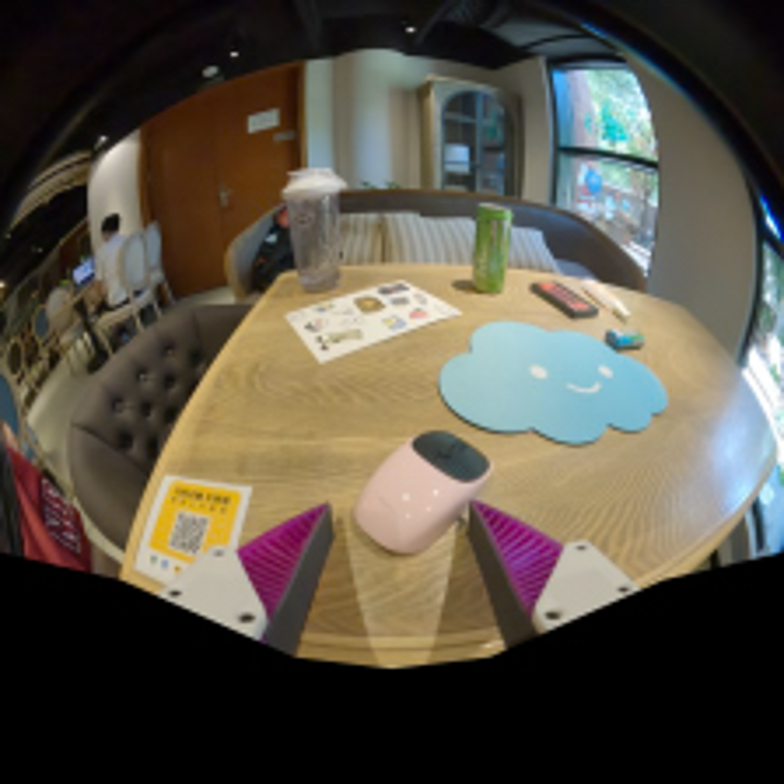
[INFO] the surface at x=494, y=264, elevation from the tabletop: 5.2 centimeters.
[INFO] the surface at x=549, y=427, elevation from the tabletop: 0.0 centimeters.
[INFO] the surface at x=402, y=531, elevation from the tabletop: 2.4 centimeters.
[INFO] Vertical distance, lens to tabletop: 19.6 centimeters.
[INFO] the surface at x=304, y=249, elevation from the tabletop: 8.1 centimeters.
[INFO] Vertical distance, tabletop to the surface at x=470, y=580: 0.0 centimeters.
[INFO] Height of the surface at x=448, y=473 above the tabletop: 3.1 centimeters.
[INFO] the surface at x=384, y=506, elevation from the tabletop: 2.8 centimeters.
